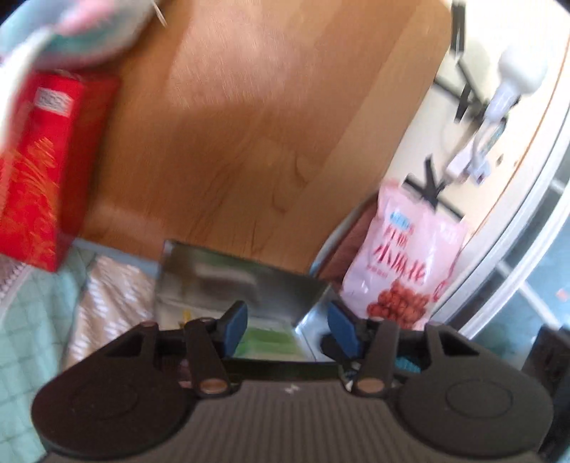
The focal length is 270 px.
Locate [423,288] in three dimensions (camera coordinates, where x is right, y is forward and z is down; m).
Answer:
(0.204, 0.374, 0.067)

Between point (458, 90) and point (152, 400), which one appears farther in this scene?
point (458, 90)

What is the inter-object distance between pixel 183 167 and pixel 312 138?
6.28 inches

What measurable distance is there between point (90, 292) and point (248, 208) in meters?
0.23

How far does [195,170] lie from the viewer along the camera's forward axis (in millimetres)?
299

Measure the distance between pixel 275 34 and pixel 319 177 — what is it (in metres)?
0.19

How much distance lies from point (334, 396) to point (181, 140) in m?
0.30

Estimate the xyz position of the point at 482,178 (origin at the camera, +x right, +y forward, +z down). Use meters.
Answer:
(0.337, 0.369, -0.117)

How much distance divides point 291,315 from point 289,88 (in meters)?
0.27

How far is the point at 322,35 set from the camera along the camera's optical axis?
23.1 cm

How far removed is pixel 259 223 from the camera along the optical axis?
0.38 meters

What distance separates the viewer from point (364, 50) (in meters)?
0.25

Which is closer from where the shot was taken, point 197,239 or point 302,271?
point 197,239

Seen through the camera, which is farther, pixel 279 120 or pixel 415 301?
pixel 415 301

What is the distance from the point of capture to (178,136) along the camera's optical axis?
26.6cm

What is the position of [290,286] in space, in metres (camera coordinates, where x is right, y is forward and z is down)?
(-0.001, 0.306, 0.048)

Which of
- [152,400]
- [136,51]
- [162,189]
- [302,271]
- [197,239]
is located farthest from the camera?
[302,271]

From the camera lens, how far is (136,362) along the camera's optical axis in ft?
0.21

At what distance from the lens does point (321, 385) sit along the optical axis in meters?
0.06

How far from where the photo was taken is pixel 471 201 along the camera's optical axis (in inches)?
19.51

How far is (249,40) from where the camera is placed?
21.8 centimetres

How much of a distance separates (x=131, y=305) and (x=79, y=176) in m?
0.15

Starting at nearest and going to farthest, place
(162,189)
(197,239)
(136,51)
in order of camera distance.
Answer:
(136,51), (162,189), (197,239)
